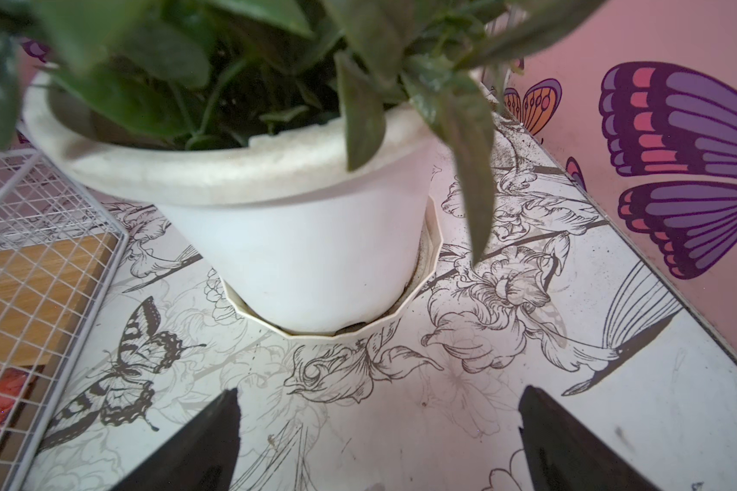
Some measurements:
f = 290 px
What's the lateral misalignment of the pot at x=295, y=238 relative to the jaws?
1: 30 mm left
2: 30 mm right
1: 30 mm left
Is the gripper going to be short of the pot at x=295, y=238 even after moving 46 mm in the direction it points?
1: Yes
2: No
2: No
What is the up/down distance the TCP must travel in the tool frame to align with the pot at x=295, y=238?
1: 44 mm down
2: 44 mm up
2: 44 mm up
